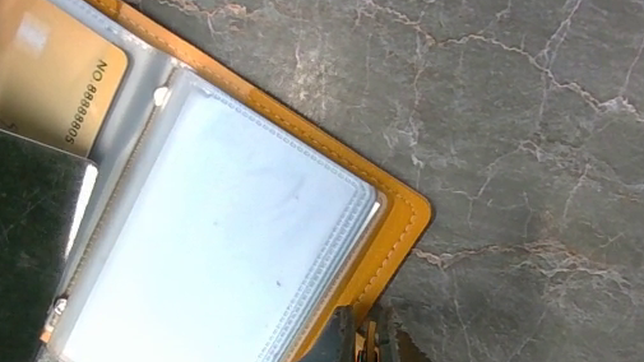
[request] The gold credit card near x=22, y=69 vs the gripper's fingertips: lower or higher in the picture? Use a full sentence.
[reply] The gold credit card near x=22, y=69 is higher in the picture.
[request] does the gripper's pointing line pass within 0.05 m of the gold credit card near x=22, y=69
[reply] no
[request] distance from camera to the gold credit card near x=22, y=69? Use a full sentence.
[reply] The image puts the gold credit card near x=22, y=69 at a depth of 0.158 m.
